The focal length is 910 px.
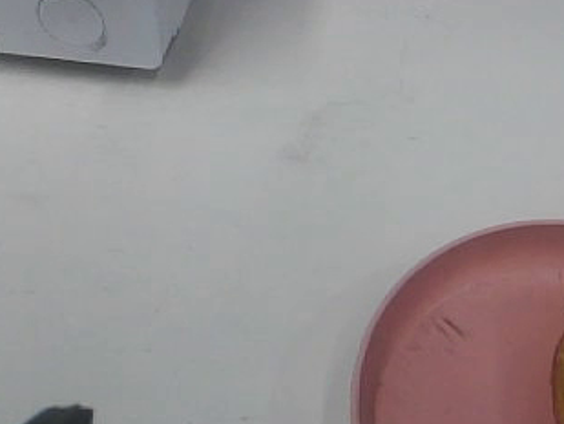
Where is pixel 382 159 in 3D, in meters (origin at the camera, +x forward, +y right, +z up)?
(0.506, 0.056, 0.029)

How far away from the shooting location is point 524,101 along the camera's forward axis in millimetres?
540

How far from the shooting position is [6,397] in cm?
40.7

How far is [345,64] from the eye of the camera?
0.560 meters

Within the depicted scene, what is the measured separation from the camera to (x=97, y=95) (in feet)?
1.764

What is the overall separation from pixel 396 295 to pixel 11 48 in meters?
0.269

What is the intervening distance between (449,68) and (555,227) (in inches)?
6.30

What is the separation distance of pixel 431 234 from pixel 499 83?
13.4 cm

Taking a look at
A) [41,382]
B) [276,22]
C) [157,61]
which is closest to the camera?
[41,382]

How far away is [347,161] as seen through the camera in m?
0.505

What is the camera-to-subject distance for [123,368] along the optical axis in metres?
0.416

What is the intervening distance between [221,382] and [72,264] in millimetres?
101

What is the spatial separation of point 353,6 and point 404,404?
300 millimetres

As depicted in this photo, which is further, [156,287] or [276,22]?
[276,22]

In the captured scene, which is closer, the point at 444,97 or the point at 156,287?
the point at 156,287

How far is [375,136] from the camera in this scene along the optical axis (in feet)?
1.704

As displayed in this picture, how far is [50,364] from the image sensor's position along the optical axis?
418 mm

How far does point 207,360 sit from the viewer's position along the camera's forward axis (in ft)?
1.372

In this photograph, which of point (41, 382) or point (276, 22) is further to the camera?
point (276, 22)

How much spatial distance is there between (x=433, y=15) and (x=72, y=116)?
0.786 feet

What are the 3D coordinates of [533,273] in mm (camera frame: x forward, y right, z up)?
(439, 124, -30)

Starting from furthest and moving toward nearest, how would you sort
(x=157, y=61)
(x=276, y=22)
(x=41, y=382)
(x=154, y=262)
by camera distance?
(x=276, y=22)
(x=157, y=61)
(x=154, y=262)
(x=41, y=382)

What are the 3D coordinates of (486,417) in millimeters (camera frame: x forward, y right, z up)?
(393, 90, -90)
